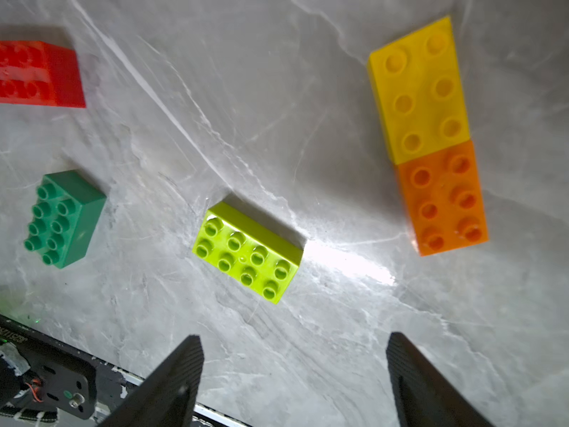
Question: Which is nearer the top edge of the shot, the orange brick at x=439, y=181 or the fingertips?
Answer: the orange brick at x=439, y=181

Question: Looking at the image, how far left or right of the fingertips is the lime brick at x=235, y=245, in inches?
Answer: left by 1.3 inches

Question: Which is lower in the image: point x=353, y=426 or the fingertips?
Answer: point x=353, y=426

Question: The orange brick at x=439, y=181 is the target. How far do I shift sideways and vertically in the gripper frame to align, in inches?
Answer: right by 2.8 inches; up by 1.9 inches

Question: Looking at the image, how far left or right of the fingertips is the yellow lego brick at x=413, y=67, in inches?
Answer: right by 2.0 inches

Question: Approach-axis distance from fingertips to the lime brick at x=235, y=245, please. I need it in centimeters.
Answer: around 6.1 centimeters

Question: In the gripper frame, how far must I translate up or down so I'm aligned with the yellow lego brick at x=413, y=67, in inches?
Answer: up by 3.7 inches

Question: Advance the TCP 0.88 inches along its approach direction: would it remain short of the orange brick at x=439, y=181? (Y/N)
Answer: Y

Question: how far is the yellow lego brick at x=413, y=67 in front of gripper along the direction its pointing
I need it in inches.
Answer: around 2.2 inches

